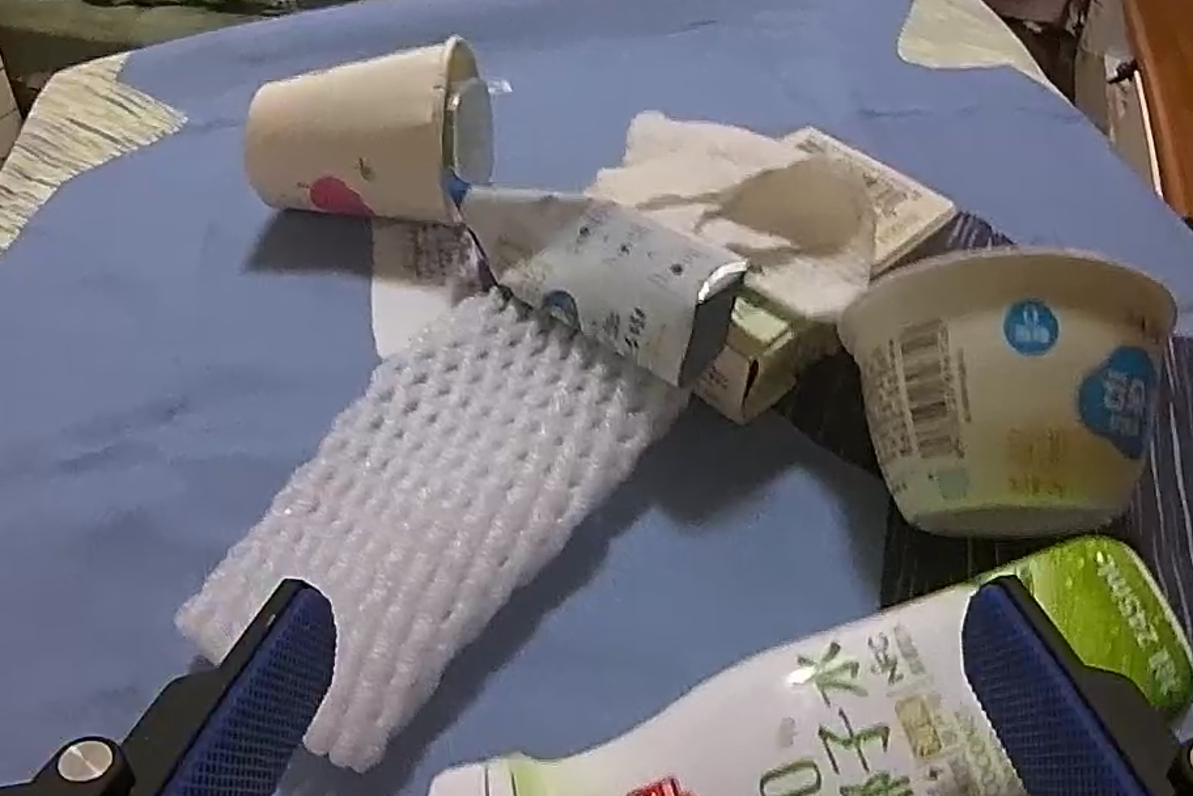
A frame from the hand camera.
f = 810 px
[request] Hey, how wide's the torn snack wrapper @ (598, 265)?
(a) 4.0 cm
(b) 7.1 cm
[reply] a
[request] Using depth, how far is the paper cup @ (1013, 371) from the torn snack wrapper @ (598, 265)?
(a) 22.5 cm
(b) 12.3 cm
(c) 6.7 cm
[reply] b
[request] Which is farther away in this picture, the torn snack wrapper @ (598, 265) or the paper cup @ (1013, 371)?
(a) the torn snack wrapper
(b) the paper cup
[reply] a
